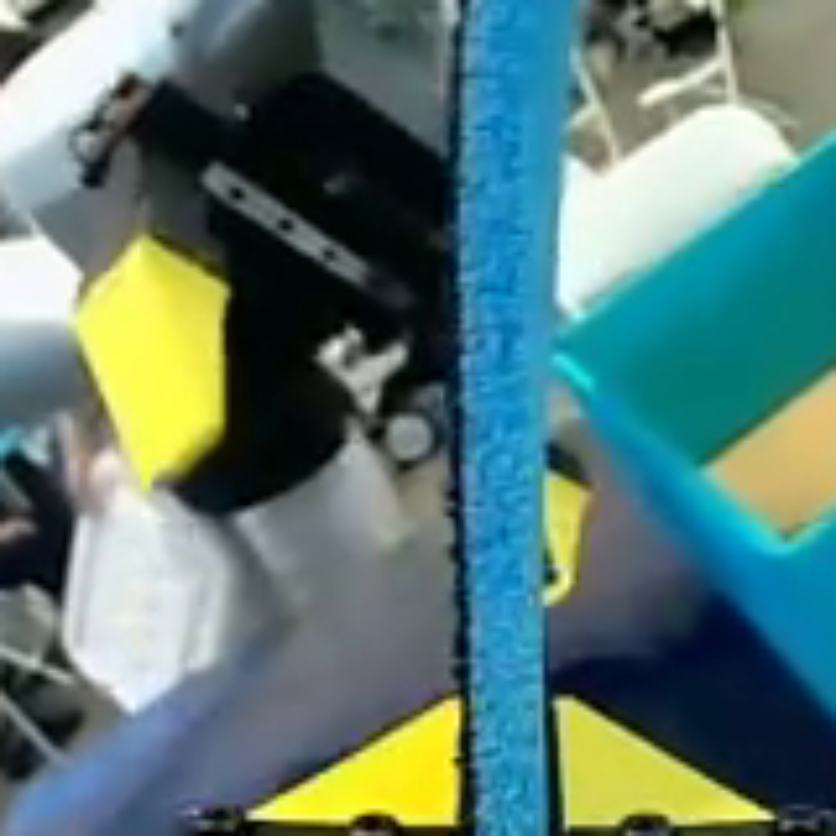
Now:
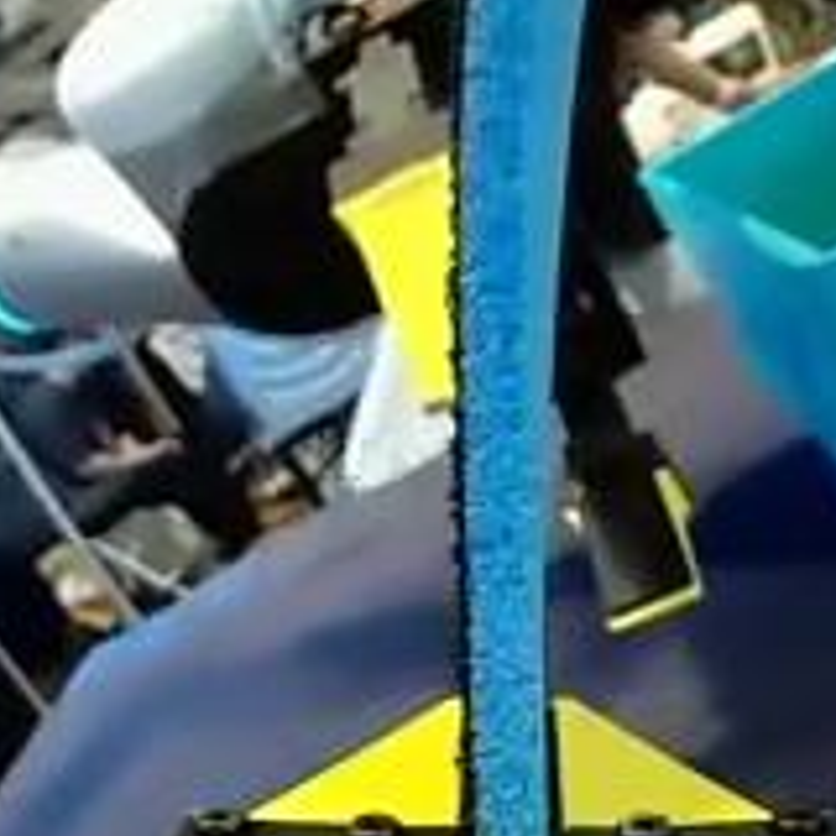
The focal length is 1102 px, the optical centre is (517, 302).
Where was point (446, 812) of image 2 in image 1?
on the gripper
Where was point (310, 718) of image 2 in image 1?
out of view
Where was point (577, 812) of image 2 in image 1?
on the gripper
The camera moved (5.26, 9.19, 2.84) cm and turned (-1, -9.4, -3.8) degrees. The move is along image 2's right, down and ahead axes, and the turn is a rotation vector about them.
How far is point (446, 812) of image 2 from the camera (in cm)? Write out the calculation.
In image 1: it moves with the camera, so can't triangulate
Estimated depth ≈ 8.8 cm
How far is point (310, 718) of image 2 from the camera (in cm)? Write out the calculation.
In image 1: out of view, so can't triangulate
Estimated depth ≈ 56.5 cm
